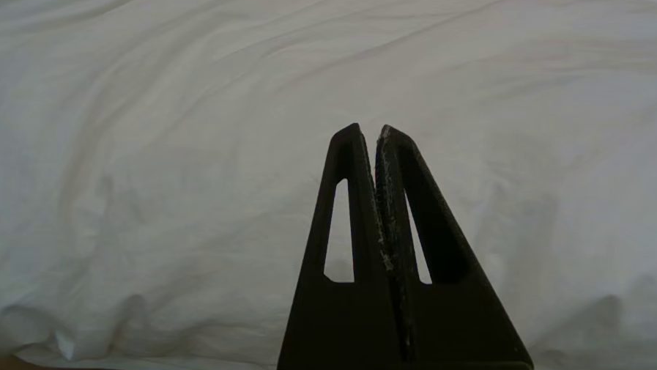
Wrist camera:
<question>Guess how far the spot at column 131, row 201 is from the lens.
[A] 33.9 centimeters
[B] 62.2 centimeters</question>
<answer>A</answer>
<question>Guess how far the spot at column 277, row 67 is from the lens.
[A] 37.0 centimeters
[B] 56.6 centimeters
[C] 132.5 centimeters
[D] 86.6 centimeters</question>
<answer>A</answer>
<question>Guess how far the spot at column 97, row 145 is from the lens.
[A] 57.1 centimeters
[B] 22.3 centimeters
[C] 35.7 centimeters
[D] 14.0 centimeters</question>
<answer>C</answer>
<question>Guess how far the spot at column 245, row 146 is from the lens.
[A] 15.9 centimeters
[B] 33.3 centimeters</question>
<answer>B</answer>
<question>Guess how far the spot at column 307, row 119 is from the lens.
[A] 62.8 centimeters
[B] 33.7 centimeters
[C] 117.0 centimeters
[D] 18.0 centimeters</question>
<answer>B</answer>
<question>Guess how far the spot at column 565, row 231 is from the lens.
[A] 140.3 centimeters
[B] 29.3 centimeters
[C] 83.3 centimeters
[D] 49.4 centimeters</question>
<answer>B</answer>
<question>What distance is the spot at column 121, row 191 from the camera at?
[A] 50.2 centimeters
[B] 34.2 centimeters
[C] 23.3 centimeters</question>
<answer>B</answer>
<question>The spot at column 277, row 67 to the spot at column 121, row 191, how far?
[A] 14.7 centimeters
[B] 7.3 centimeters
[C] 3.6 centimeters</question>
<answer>A</answer>
